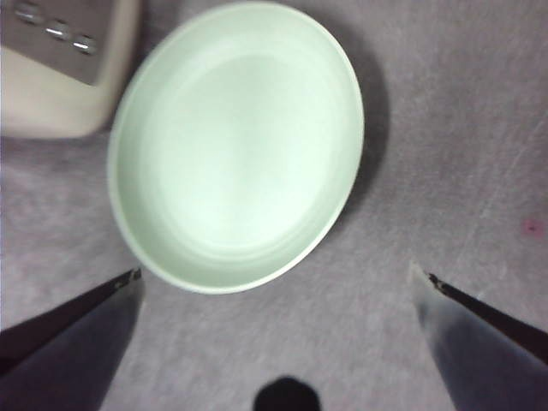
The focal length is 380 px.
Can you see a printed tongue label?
no
What depth would a depth sensor at the camera report for the plate at column 235, row 145?
0.269 m
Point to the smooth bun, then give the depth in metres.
no smooth bun in view
